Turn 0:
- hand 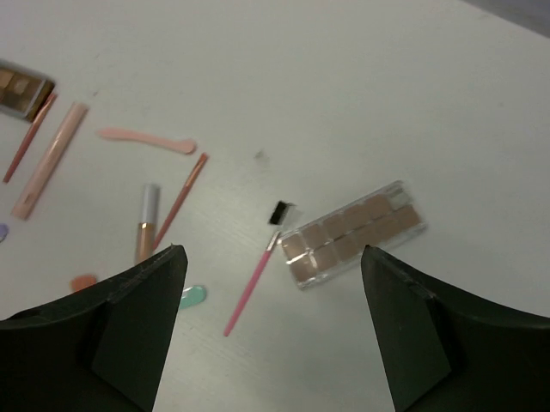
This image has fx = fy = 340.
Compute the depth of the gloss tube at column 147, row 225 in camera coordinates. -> 315 millimetres.
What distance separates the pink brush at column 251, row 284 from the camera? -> 307 millimetres.
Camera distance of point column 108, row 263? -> 318 millimetres.
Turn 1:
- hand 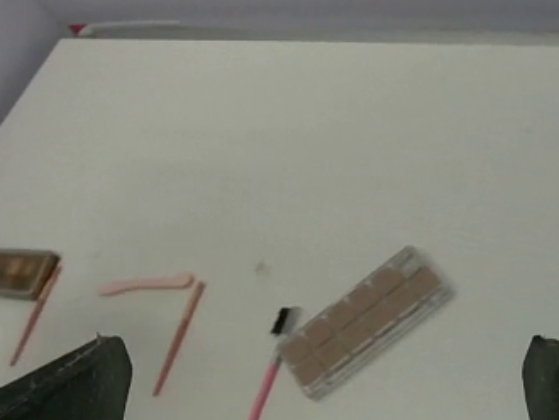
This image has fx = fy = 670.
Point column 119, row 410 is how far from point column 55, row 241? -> 591 millimetres.
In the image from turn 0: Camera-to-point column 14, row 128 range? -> 351 millimetres.
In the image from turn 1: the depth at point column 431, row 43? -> 639 millimetres.
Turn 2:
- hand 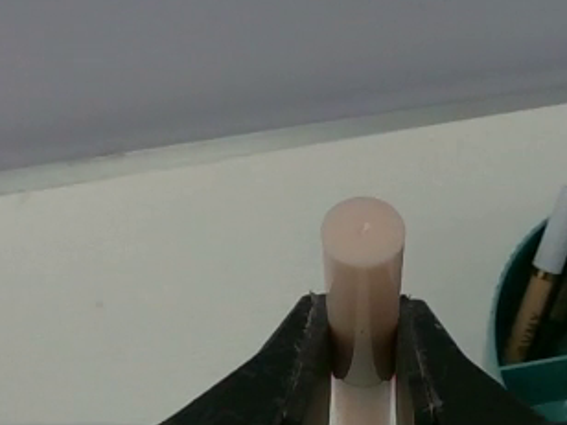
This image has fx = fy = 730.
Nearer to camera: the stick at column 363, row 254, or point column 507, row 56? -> The stick at column 363, row 254.
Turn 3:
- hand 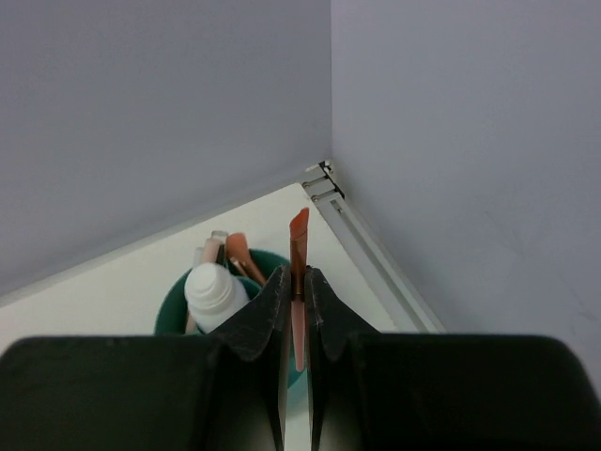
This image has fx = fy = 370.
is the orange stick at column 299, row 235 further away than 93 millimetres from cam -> Yes.
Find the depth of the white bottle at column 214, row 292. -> 249 millimetres.
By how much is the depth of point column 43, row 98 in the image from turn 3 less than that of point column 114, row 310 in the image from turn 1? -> 266 millimetres.
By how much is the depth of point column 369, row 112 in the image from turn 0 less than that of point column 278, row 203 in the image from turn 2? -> 126 millimetres.
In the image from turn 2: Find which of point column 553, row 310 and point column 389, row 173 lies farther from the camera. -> Point column 389, row 173.
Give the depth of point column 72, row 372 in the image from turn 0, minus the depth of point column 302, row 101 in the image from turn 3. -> -409 millimetres.
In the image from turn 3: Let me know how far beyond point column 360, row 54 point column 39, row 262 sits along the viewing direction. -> 82 millimetres.
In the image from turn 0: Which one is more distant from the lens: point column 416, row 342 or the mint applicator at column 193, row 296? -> The mint applicator at column 193, row 296.
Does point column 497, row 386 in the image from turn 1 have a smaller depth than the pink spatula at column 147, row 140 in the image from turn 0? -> No.
